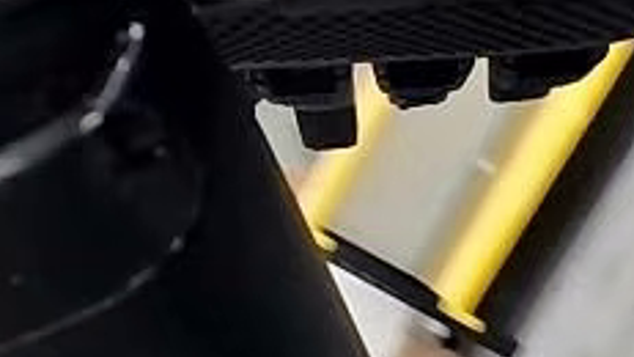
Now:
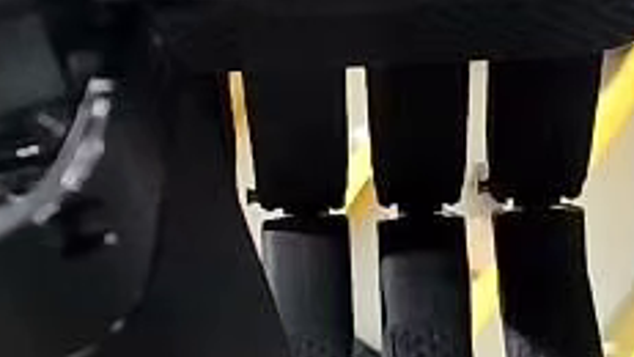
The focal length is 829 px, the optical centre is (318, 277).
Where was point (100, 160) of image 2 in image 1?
moved
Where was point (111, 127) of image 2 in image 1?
moved
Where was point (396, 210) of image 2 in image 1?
moved
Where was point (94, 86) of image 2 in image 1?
moved
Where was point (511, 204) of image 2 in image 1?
moved
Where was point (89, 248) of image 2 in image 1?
on the gripper
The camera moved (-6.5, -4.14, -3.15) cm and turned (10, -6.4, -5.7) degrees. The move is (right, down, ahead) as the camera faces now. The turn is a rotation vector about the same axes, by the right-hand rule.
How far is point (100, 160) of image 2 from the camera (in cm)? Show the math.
Match in image 1: it moved, so can't triangulate
Estimated depth ≈ 5.6 cm
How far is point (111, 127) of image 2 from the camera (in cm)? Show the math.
Match in image 1: it moved, so can't triangulate
Estimated depth ≈ 5.6 cm
